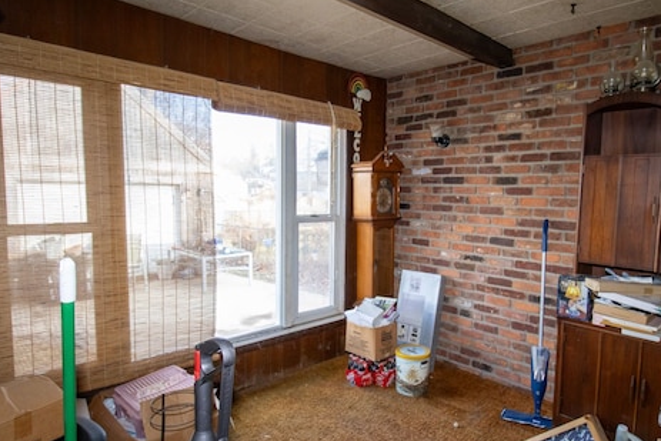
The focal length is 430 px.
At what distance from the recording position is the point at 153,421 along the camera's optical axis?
2.05 metres

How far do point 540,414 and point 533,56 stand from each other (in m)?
2.38

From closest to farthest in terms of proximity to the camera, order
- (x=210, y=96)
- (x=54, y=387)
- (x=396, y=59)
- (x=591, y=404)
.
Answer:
(x=54, y=387), (x=591, y=404), (x=210, y=96), (x=396, y=59)

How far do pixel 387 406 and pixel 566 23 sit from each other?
2.65 metres

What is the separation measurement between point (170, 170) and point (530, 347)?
2647mm

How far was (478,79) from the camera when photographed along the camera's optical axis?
3.18 metres

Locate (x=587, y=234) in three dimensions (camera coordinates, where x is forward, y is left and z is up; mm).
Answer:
(2346, -1487, -83)

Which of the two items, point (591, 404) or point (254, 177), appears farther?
point (254, 177)

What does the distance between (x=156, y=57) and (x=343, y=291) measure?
2.19 metres

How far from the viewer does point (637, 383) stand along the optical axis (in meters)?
2.04

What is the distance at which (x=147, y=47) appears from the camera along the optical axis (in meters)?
2.55

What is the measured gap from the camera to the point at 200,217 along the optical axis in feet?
8.78

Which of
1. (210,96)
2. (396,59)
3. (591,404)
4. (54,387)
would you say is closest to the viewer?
(54,387)

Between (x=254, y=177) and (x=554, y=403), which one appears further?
(x=254, y=177)

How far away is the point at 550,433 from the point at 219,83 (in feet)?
9.26

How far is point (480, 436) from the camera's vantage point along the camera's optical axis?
239 cm

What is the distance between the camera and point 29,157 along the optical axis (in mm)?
2177

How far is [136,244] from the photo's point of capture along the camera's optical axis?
2477mm

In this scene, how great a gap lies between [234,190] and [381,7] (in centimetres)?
155

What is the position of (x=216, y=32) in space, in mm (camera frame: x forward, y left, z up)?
(2822, 714, 1193)

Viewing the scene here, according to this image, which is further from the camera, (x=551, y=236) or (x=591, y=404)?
(x=551, y=236)

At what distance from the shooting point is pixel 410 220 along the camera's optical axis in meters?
3.71

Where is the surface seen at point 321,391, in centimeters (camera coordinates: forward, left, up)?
(300, 5, -122)
